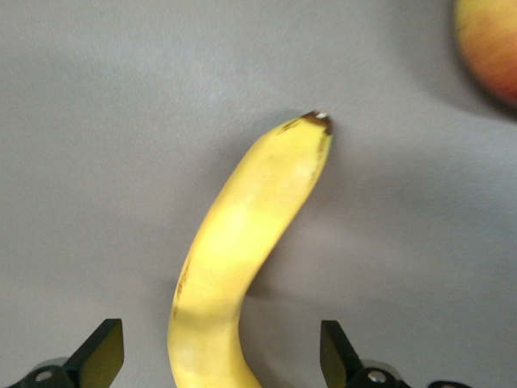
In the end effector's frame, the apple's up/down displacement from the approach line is 134 mm up.
